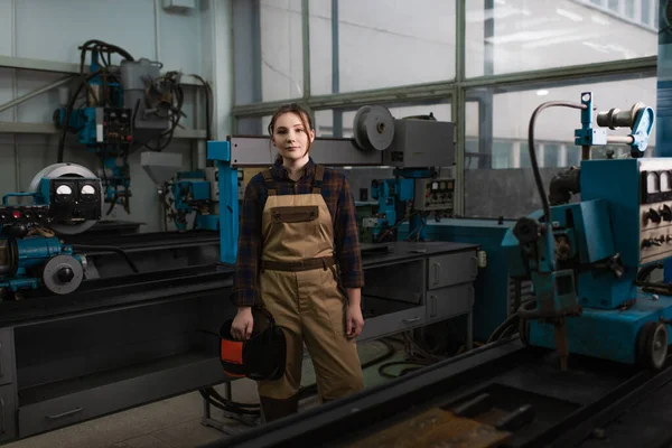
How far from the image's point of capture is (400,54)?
4891 millimetres

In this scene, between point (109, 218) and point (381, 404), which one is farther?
point (109, 218)

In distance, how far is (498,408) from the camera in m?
1.31

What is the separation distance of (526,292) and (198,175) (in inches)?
104

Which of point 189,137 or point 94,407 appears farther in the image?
point 189,137

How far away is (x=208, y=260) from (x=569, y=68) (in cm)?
271

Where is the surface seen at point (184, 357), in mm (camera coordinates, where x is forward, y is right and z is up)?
(2684, -658, -581)

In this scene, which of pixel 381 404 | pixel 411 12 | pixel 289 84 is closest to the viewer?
pixel 381 404

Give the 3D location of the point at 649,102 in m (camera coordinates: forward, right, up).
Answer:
(3.54, 1.79, 0.69)

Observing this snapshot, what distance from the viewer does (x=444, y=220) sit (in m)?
4.01

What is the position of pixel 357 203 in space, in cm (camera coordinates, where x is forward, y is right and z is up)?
(446, 16, 15)

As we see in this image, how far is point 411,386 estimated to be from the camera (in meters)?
1.33

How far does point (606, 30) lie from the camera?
146 inches

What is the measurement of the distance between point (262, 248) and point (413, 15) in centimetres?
345

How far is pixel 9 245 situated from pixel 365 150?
172 cm

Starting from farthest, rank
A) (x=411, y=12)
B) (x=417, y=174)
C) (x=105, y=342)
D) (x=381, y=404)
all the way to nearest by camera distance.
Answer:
(x=411, y=12)
(x=417, y=174)
(x=105, y=342)
(x=381, y=404)

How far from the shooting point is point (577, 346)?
5.02 feet

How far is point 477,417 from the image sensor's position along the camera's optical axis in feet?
4.04

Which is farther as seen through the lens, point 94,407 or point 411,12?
point 411,12

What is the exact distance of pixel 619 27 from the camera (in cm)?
362

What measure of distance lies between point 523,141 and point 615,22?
918 millimetres

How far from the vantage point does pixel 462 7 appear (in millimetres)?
4312

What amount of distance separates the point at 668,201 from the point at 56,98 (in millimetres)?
5200
